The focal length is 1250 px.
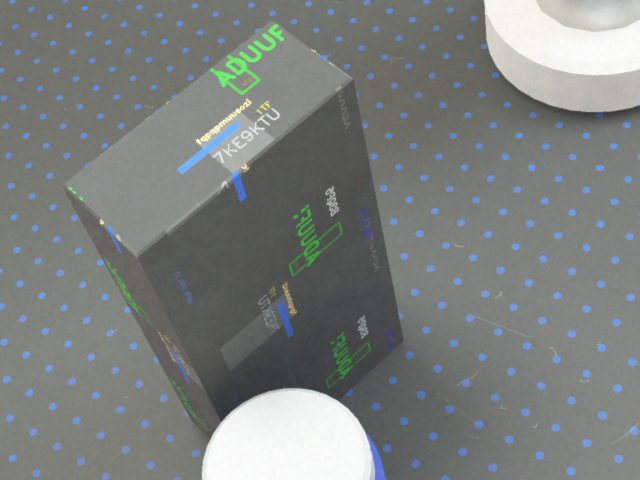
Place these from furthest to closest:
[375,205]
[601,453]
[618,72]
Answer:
[618,72], [601,453], [375,205]

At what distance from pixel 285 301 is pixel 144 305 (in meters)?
0.05

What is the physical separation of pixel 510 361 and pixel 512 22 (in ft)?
0.53

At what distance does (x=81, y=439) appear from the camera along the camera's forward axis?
538 mm

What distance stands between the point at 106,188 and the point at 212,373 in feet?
0.29

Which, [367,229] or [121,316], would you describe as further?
[121,316]

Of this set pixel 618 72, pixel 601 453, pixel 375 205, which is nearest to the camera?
pixel 375 205

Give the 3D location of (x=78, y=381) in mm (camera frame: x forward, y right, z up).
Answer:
(553, -107, -63)

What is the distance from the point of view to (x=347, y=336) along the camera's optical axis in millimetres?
499

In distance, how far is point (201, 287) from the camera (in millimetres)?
403

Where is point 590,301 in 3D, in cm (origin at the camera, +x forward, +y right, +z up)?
(53.8, 11.6, -2.6)

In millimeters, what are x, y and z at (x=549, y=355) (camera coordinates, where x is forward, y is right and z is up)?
(527, 97, -49)

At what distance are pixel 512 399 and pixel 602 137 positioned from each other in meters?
0.14

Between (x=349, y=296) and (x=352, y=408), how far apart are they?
0.07 m

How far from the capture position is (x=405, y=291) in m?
0.55

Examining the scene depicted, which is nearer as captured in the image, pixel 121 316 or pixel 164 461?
pixel 164 461

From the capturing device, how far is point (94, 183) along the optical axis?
0.39m

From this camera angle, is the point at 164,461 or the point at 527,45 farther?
the point at 527,45

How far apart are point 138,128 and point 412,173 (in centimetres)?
21.7

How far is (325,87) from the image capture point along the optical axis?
0.39 meters

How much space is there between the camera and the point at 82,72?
2.144 feet

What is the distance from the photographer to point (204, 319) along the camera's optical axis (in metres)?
0.42

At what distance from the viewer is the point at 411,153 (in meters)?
0.59
